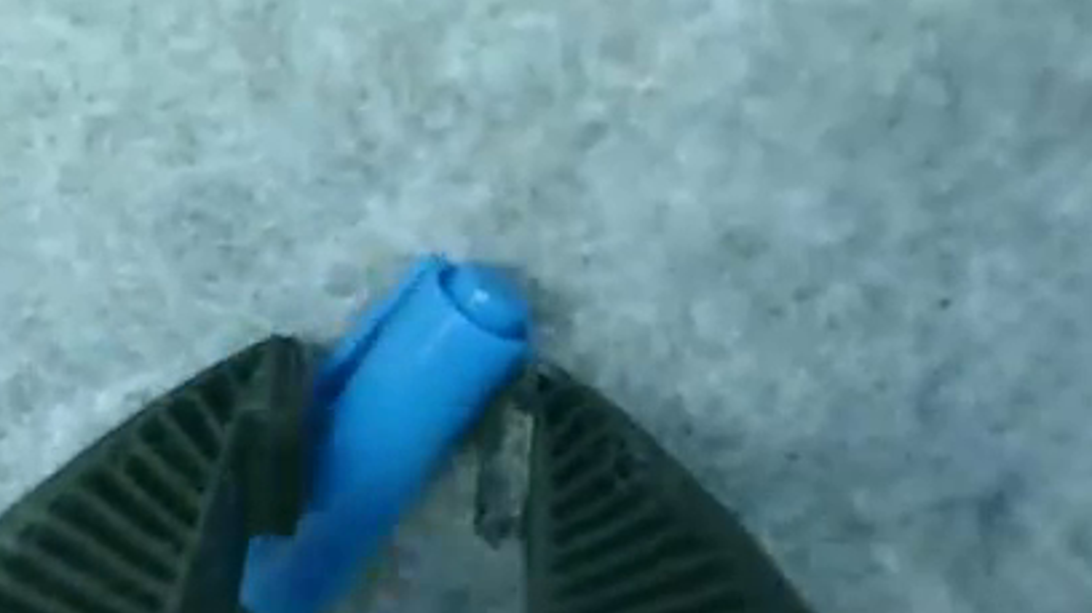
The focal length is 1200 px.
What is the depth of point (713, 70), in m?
0.107
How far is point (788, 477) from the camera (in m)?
0.120
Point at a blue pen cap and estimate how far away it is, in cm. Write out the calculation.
Location: (413, 376)
Edge pixels: (316, 398), (426, 483)
Span in pixels = √((426 − 316)² + (483 − 398)²) = 139 px
Real span ≈ 1.3 cm
Depth = focal length × real span / span in pixels = 1200 × 1.3 / 139 = 11.2 cm
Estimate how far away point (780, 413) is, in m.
0.118
